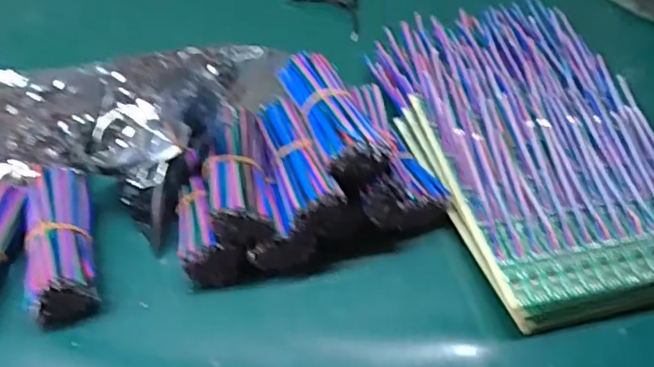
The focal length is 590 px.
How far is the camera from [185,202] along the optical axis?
1.303 feet

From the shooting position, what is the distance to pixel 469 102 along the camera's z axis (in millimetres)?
452

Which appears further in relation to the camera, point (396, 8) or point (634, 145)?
point (396, 8)

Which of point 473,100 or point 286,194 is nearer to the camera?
point 286,194

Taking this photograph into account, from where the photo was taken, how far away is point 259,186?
0.380m

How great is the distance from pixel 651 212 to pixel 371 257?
192mm

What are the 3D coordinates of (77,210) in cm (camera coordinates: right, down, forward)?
(-16.8, 1.8, 39.6)

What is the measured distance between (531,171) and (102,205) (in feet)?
1.013

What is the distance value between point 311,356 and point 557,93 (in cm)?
28.2

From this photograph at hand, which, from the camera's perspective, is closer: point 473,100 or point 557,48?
point 473,100

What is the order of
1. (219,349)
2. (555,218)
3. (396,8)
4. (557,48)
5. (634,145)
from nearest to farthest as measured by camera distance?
(219,349), (555,218), (634,145), (557,48), (396,8)

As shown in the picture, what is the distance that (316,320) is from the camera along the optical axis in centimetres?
36.9

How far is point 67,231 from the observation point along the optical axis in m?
0.374

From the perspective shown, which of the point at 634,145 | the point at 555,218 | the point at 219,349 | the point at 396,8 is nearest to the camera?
the point at 219,349

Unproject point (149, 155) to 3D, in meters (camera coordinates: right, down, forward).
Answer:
(-0.120, -0.019, 0.398)

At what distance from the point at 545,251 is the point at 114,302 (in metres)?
0.278

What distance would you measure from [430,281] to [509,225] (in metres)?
0.064

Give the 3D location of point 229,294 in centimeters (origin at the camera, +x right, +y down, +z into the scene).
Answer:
(-6.3, 7.3, 38.5)

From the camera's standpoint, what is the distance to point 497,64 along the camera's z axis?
1.602ft

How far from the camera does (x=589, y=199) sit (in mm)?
402

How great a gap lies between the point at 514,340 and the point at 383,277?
0.091 meters

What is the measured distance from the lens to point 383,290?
38.9 cm

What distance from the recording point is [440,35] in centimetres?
50.7
